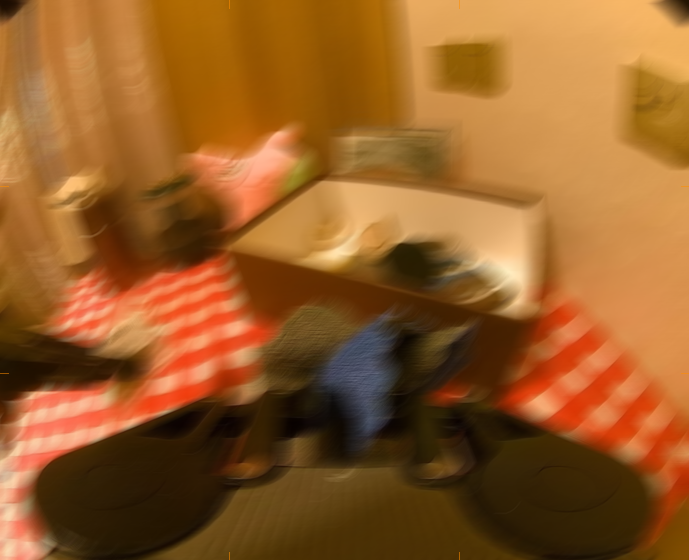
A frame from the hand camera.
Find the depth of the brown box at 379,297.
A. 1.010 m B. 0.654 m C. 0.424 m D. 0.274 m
D.
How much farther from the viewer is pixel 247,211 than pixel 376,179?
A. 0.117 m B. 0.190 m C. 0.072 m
C.
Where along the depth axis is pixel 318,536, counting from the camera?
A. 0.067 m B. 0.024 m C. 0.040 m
C.
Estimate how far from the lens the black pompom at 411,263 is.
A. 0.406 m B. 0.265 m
A.
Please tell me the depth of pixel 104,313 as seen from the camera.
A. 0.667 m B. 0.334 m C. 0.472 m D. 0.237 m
C.
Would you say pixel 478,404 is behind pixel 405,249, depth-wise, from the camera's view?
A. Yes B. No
B.
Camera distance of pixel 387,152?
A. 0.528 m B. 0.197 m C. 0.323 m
A.
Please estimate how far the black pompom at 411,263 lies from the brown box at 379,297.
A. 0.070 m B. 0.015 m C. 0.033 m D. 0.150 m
D.
